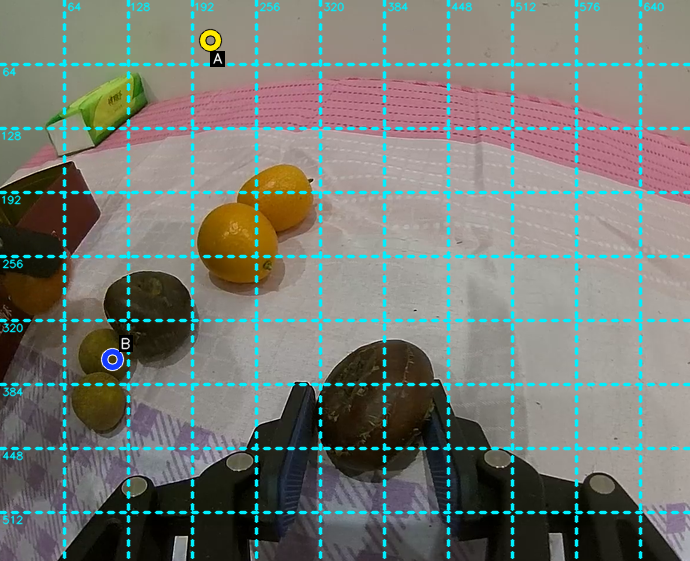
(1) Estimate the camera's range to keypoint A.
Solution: Roughly 36.4 centimeters.
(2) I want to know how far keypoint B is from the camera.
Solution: Roughly 12.7 centimeters.
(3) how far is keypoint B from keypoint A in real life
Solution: Roughly 42.2 centimeters.
